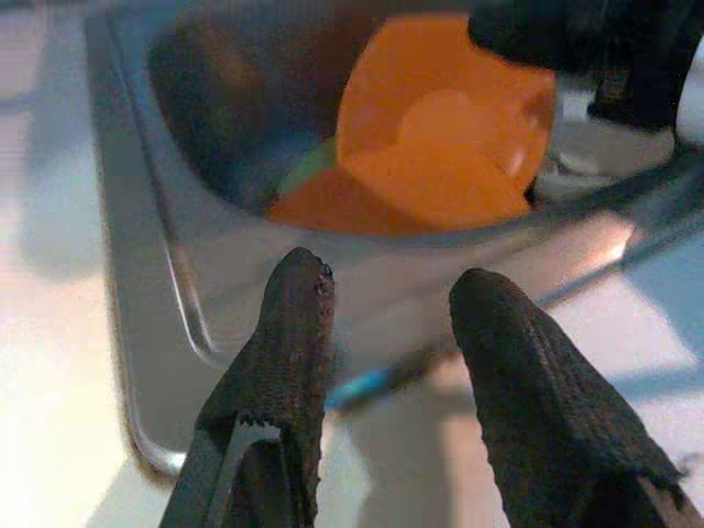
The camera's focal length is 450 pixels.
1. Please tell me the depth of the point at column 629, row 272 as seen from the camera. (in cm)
13.7 cm.
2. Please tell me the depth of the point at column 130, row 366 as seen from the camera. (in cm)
12.2 cm.
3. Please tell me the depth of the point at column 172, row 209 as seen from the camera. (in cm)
17.1 cm.
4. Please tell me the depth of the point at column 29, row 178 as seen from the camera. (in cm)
20.7 cm.
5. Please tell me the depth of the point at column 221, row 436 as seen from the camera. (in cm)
6.0 cm.
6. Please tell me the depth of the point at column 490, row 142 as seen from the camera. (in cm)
27.8 cm.
